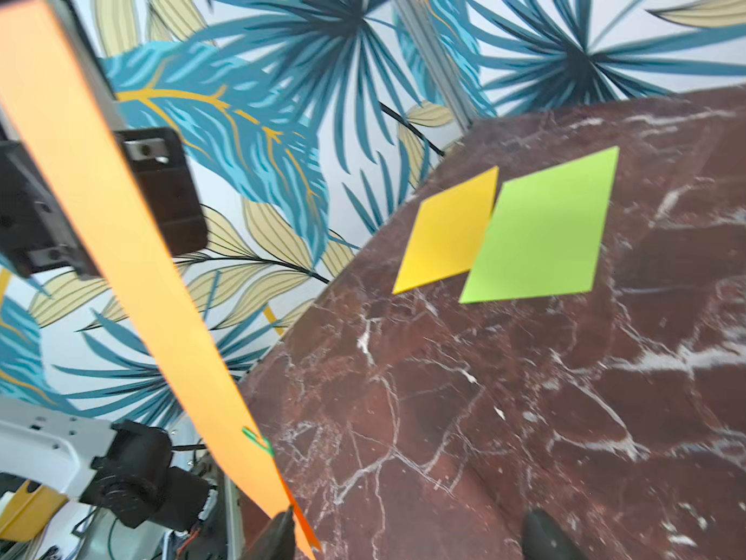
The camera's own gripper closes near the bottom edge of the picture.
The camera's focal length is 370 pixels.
How far ahead of your fingertips is the lime green document, counting only the way the gripper faces?
=> 34.0 cm.
How far do I shift left or right to line up with the lime green document?
=> Right 14.8 cm.
